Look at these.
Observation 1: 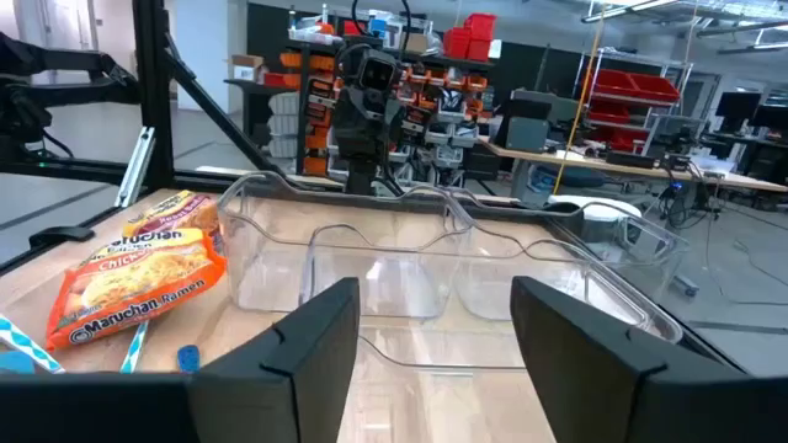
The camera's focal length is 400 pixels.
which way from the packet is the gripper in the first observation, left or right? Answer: Right
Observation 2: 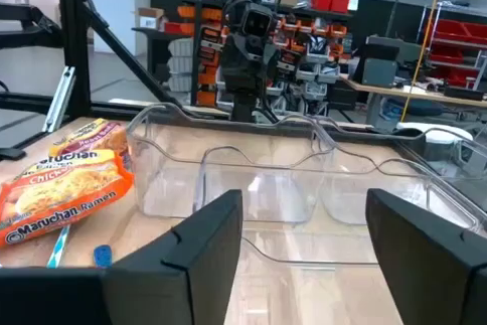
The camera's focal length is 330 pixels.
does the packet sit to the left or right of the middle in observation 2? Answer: Left
